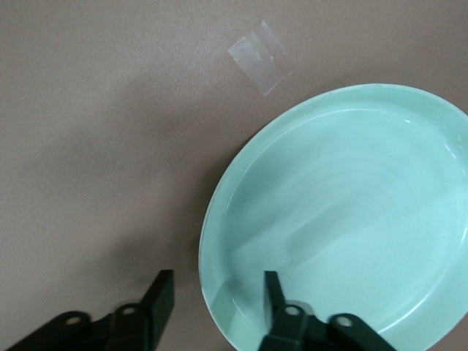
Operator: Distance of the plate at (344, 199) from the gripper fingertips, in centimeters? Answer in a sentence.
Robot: The distance from the fingertips to the plate at (344, 199) is 9.0 centimeters.
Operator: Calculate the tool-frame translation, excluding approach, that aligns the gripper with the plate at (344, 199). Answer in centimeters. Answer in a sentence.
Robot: It's 7.5 centimeters right and 4.9 centimeters up in the gripper's frame.
